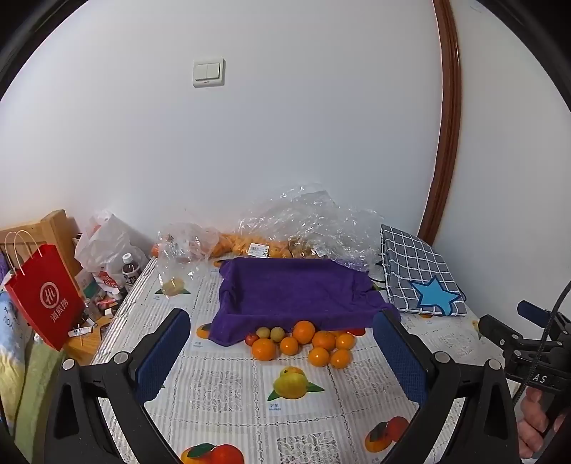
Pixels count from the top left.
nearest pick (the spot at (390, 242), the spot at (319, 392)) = spot at (319, 392)
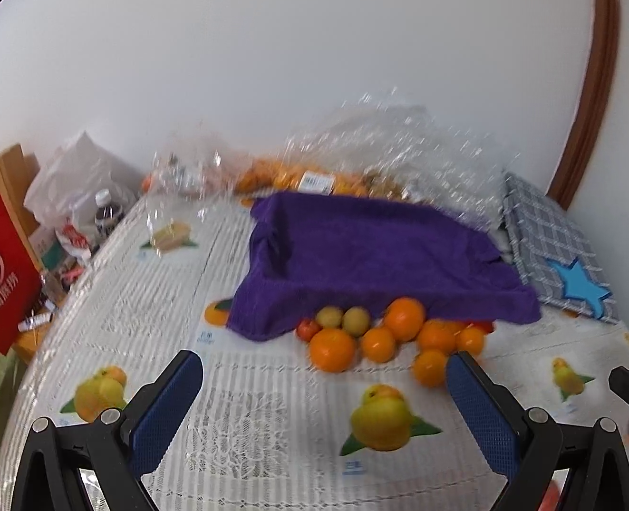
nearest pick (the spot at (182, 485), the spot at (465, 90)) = spot at (182, 485)
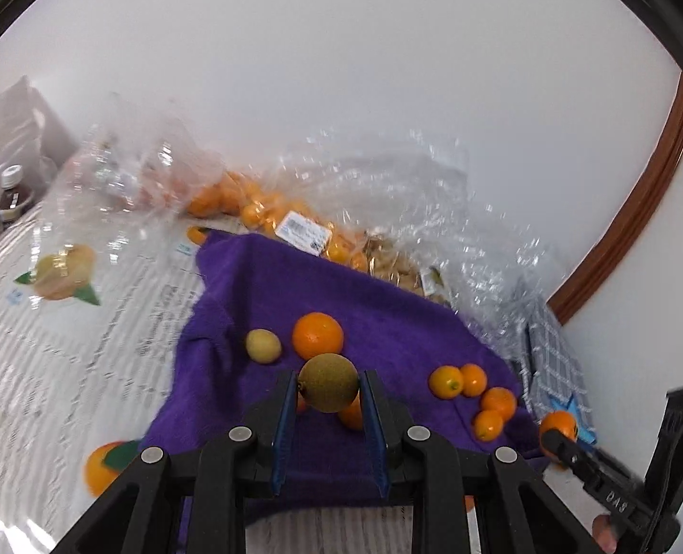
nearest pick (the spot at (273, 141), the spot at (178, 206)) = spot at (178, 206)
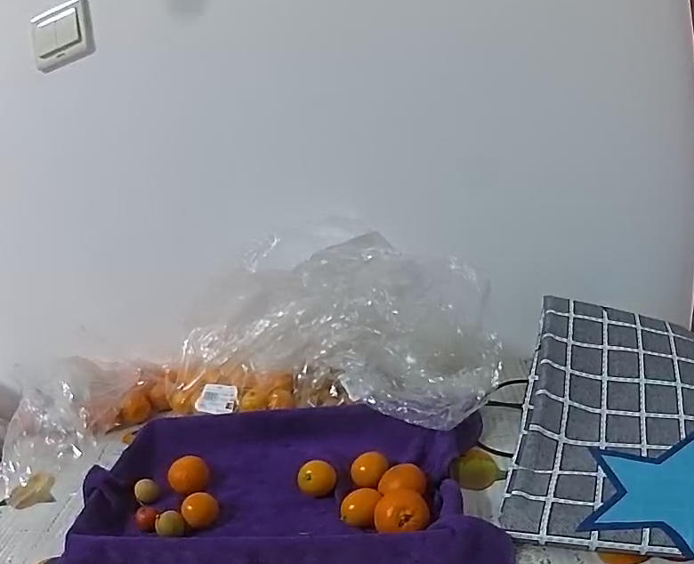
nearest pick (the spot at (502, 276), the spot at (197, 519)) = spot at (197, 519)
